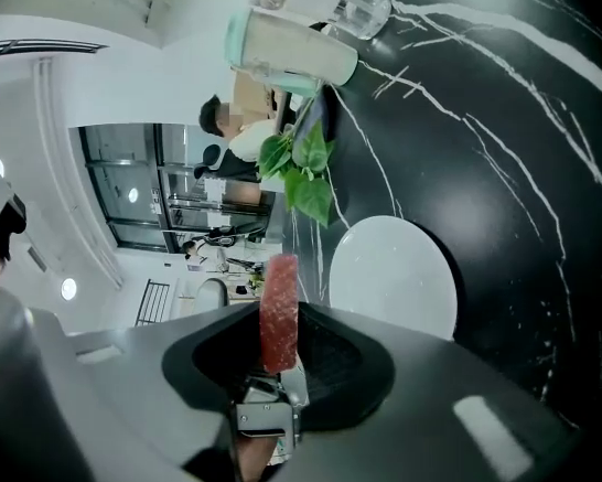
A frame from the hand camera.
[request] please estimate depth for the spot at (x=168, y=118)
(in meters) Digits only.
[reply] 1.69
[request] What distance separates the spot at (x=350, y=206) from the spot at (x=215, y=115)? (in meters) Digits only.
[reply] 0.99
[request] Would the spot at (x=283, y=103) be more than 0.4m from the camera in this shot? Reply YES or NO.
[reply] YES.
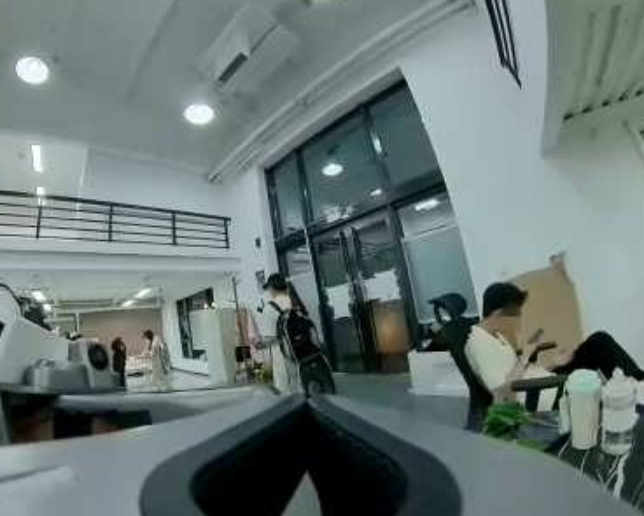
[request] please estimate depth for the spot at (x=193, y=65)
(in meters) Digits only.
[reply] 3.93
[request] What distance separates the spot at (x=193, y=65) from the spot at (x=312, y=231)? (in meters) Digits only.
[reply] 3.85
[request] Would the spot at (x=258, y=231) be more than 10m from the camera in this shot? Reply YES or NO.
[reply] NO.
